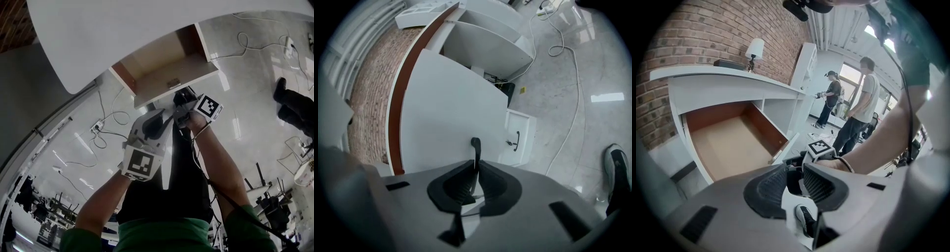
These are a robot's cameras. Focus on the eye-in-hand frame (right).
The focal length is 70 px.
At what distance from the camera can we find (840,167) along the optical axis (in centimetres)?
14.5

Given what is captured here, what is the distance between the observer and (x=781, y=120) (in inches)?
36.39

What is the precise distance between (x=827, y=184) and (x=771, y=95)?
0.406 meters

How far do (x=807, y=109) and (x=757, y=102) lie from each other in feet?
4.859

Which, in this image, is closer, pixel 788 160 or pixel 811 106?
pixel 788 160

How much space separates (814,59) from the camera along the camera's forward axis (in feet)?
5.176

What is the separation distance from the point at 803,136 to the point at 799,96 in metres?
0.881

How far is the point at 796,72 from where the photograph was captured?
1.426m

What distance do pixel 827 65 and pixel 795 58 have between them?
160.0cm

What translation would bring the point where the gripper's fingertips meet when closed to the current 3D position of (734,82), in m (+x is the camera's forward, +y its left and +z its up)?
(0.051, 0.180, 0.180)

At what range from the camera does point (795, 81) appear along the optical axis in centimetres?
150.9

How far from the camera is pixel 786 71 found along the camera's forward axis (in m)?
1.273

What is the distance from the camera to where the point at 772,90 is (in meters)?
0.350

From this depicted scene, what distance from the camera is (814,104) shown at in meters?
2.741

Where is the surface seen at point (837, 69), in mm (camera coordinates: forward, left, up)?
(2073, -1545, 2065)

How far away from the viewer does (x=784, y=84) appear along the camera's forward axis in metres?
0.311

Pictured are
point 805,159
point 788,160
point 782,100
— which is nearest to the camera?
point 805,159

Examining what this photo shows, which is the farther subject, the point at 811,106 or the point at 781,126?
the point at 811,106

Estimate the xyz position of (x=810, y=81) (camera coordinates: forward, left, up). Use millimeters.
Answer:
(2157, -492, 1425)

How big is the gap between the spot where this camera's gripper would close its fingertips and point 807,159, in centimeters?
7.0

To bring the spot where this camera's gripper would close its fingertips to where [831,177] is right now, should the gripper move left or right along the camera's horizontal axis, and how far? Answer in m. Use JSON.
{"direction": "right", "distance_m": 0.028}

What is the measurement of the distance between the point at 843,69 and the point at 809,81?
1706 millimetres

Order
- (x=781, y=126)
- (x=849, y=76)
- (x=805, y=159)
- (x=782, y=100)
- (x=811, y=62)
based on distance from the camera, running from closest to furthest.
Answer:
(x=805, y=159) → (x=782, y=100) → (x=781, y=126) → (x=811, y=62) → (x=849, y=76)

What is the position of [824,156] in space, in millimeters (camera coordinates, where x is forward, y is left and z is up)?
(183, -80, -81)

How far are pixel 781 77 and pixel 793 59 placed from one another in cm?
52.0

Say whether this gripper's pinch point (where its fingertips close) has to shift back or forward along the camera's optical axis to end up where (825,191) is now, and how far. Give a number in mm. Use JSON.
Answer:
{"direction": "back", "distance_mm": 51}
